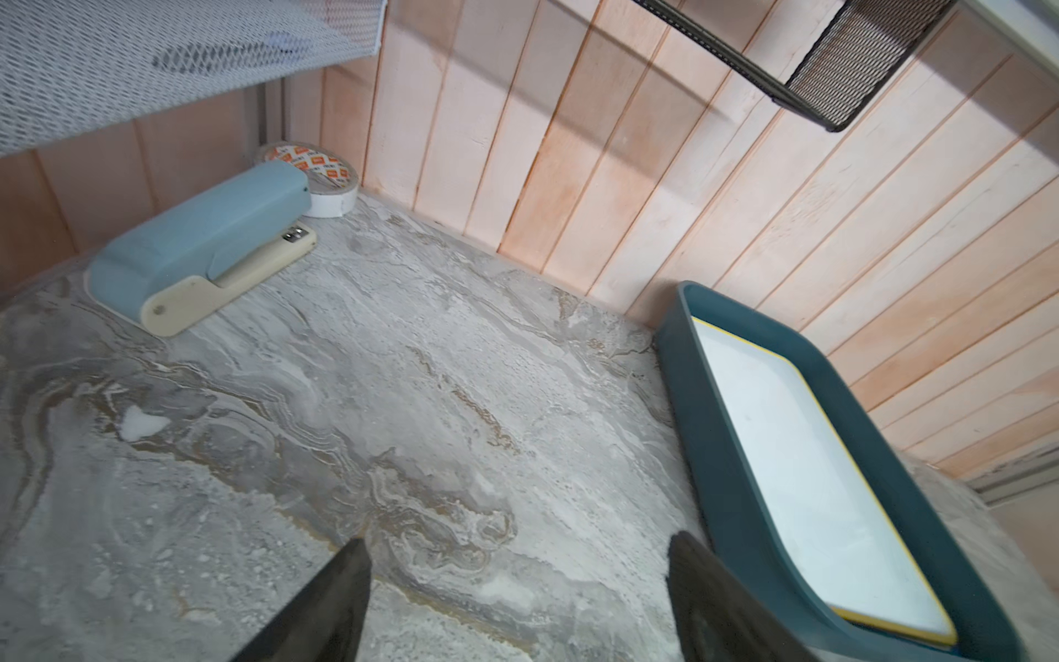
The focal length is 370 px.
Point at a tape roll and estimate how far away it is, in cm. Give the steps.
Position in the image: (332, 175)
Opposite edges: (284, 141), (346, 212)
Size in pixels = sqrt((346 - 284)**2 + (212 - 141)**2) = 94 px
Real size ~ 9.9 cm
Depth = focal length * real size / size in pixels = 370 * 9.9 / 94 = 39.0 cm
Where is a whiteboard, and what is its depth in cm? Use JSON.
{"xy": [844, 545], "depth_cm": 34.3}
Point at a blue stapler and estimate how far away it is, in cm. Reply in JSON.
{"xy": [207, 249], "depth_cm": 24.2}
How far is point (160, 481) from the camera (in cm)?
19.3
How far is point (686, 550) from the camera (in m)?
0.08
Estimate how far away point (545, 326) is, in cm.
40.8
